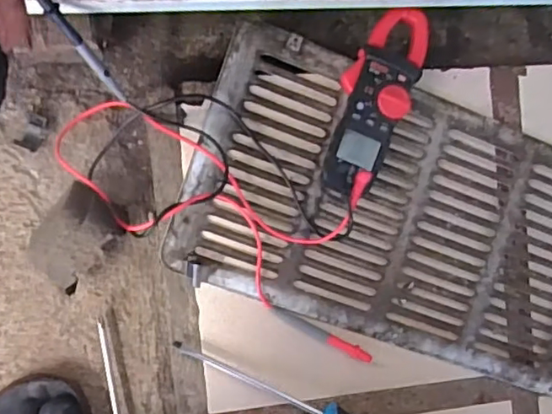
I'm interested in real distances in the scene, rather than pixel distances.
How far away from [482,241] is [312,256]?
6.52 inches

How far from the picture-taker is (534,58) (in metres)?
0.617

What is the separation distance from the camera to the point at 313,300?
0.528m

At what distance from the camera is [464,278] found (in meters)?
0.543

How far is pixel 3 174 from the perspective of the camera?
0.541 meters

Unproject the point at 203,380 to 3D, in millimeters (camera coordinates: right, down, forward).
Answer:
(-65, 156, 512)

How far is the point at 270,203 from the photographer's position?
0.529 meters

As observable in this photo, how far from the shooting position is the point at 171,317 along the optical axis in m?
0.514

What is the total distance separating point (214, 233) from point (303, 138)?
0.116 m

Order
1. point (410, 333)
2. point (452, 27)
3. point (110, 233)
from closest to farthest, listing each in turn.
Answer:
point (110, 233) → point (410, 333) → point (452, 27)

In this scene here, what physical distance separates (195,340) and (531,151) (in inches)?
14.50

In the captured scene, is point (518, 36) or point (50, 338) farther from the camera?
point (518, 36)

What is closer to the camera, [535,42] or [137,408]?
[137,408]

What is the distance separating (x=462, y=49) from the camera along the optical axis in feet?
1.990

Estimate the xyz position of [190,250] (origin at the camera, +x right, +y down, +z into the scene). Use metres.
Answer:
(-0.074, 0.040, 0.517)

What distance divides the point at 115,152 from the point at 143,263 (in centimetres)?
10.4

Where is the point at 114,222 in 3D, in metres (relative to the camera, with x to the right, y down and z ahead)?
(-0.134, 0.015, 0.501)

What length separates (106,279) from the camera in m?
0.546

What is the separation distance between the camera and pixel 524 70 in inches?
22.82

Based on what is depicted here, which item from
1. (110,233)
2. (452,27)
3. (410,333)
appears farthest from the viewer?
(452,27)

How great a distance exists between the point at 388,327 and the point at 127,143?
29.4 cm

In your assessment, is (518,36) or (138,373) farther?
(518,36)

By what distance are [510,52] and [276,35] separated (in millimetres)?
251
